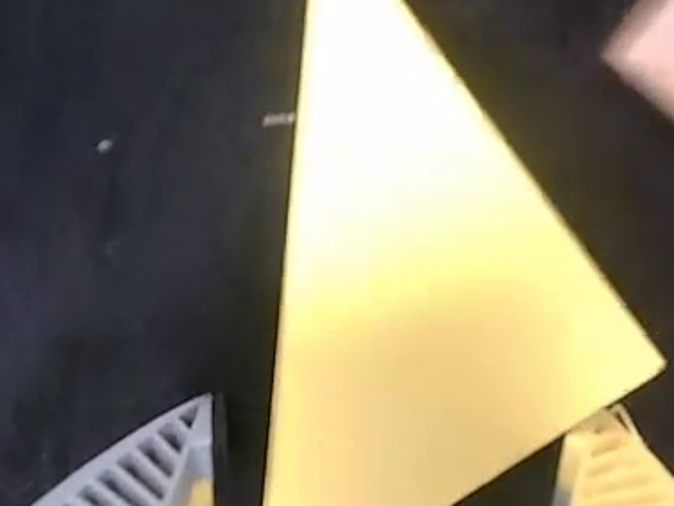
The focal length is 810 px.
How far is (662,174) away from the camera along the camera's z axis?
9.8 centimetres

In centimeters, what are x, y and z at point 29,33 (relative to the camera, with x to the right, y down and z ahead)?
(-3.3, -2.3, 8.6)

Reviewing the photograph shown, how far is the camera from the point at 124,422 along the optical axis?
0.107m

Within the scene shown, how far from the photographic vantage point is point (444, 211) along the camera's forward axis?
92 millimetres

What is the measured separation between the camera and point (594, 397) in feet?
0.345

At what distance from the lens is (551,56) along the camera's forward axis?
92 millimetres

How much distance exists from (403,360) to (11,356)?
50mm

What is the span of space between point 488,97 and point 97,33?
4.3cm

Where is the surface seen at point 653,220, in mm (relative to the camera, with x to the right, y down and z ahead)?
(37, -4, 101)

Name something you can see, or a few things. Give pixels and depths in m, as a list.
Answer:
- yellow triangle (410,288): 0.096 m

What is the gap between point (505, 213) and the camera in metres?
0.093

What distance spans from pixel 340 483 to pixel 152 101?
0.179 ft

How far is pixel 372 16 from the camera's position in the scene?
0.273 ft

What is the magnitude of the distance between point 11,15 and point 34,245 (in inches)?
1.04

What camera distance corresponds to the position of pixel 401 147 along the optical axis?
8.9 cm
